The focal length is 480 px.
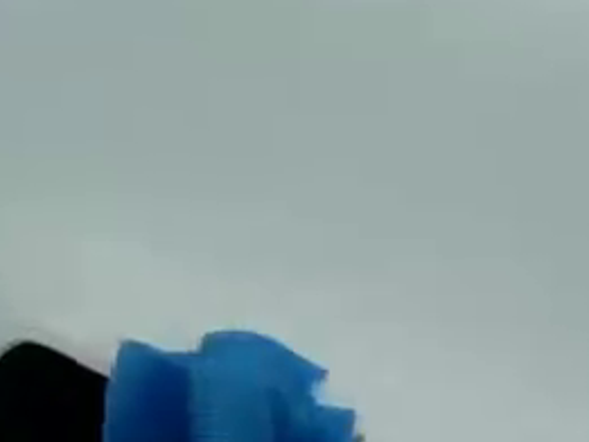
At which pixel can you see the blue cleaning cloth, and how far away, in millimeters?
[220, 402], 109 millimeters

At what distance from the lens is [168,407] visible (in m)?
0.112

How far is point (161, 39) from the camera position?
0.199 metres

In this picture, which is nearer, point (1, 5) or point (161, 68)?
point (161, 68)

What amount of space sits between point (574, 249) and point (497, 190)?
3.8cm

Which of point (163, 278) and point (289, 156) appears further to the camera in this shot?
point (289, 156)

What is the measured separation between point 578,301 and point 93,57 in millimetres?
225

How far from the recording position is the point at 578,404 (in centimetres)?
13.5

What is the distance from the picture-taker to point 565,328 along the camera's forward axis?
0.146 m

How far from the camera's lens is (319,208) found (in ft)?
0.535

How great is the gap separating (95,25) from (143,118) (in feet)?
0.234

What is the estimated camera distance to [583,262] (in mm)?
157

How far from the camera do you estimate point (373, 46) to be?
198 mm

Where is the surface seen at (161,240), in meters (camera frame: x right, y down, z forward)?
(-0.045, 0.006, 0.157)

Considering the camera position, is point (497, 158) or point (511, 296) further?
point (497, 158)

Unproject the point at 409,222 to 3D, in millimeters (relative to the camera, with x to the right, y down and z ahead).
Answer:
(40, 0, 162)

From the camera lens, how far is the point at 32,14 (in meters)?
0.214

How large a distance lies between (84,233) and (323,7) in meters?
0.147
